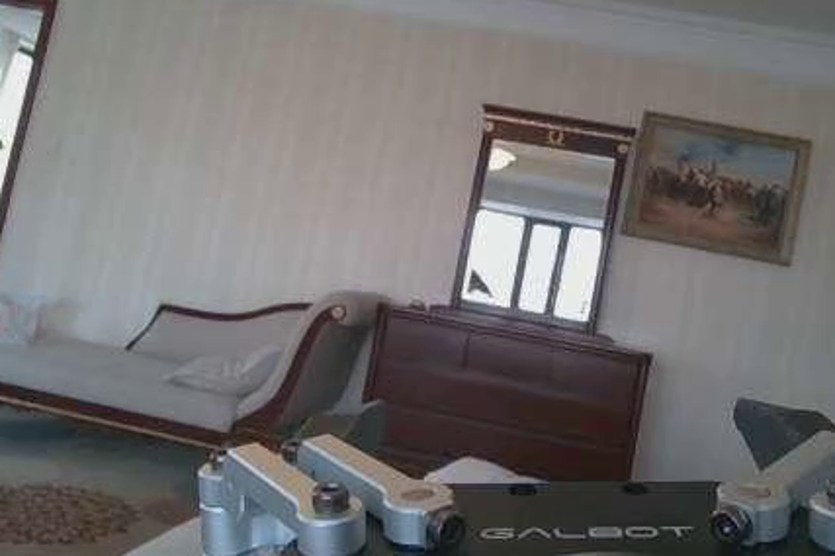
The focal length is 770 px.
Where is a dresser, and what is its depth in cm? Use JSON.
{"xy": [509, 396], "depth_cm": 318.2}
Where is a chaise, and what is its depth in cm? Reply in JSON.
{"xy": [128, 367], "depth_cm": 325.9}
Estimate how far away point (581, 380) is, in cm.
317.0
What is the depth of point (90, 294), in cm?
381.1
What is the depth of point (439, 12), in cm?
382.6
